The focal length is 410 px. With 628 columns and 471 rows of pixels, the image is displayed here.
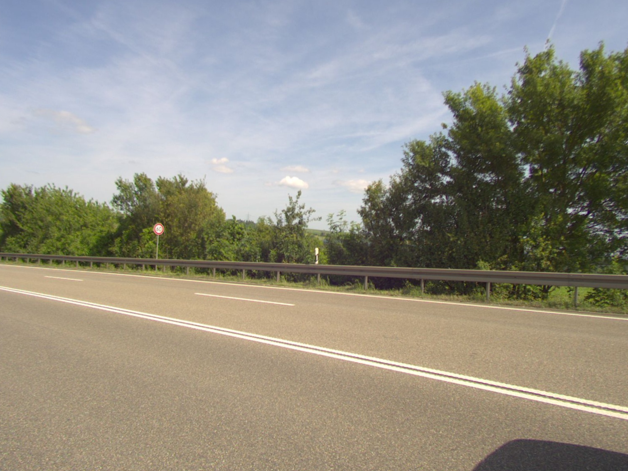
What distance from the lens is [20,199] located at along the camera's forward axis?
129 ft

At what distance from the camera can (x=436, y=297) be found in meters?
12.1

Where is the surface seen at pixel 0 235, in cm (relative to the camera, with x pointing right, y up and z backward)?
(-3218, -3, -4103)

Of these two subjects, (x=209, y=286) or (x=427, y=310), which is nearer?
(x=427, y=310)

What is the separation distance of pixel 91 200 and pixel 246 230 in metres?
23.3

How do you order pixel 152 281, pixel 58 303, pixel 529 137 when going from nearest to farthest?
pixel 58 303 → pixel 529 137 → pixel 152 281

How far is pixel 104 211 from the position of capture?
115ft

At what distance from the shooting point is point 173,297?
39.8 feet

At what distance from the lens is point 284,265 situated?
18.6 m

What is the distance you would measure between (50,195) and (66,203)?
3610 millimetres

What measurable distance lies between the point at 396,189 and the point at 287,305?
799cm

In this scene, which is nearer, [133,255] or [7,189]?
[133,255]

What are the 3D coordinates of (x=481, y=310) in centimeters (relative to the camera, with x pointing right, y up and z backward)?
(387, -170, -981)

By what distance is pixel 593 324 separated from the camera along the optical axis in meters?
8.13

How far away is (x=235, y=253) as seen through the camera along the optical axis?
854 inches

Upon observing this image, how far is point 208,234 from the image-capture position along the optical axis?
22817 mm

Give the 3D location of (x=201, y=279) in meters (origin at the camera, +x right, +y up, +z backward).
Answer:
(-5.09, -1.94, -18.53)

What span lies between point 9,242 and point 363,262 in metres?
37.4

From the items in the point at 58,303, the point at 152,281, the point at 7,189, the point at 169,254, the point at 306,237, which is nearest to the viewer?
the point at 58,303

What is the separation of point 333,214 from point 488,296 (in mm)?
7341

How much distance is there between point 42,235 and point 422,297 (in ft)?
116

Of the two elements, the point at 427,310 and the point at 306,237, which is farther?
the point at 306,237

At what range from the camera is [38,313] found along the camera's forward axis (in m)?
9.18
